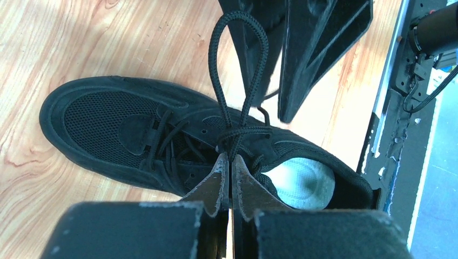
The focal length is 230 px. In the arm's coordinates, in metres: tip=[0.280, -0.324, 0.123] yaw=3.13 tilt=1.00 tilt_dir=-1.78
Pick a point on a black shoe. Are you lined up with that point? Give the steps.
Black shoe: pixel (130, 127)
Spot straight below the gripper: (201, 155)
Offset right in the picture ≈ -0.064 m
Offset up in the picture ≈ 0.021 m
Picture right, in the arm's axes = (cos(yaw), sin(yaw)) = (cos(3.13), sin(3.13)) = (-1.000, 0.012)
Picture up, in the arm's axes = (-sin(yaw), cos(yaw)) = (-0.012, -1.000)
Move = offset right · picture right + offset up · picture up = -0.064 · (-1.000, 0.012) + 0.021 · (-0.012, -1.000) = (0.064, -0.022) m
Target = tip + move = (0.280, -0.324) + (0.064, -0.022) = (0.344, -0.346) m
Distance to move = √(0.064² + (-0.022)²) = 0.068 m
Lined up (within 0.02 m)? 0.068 ≥ 0.02, so no
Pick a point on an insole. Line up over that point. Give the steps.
Insole: pixel (301, 177)
Spot straight below the gripper: (201, 155)
Offset right in the picture ≈ 0.095 m
Offset up in the picture ≈ -0.022 m
Picture right, in the arm's axes = (cos(yaw), sin(yaw)) = (cos(3.13), sin(3.13)) = (-1.000, 0.012)
Picture up, in the arm's axes = (-sin(yaw), cos(yaw)) = (-0.012, -1.000)
Move = offset right · picture right + offset up · picture up = 0.095 · (-1.000, 0.012) + (-0.022) · (-0.012, -1.000) = (-0.095, 0.023) m
Target = tip + move = (0.280, -0.324) + (-0.095, 0.023) = (0.185, -0.301) m
Distance to move = √((-0.095)² + 0.023²) = 0.098 m
Already lined up (within 0.02 m)? 0.098 ≥ 0.02, so no
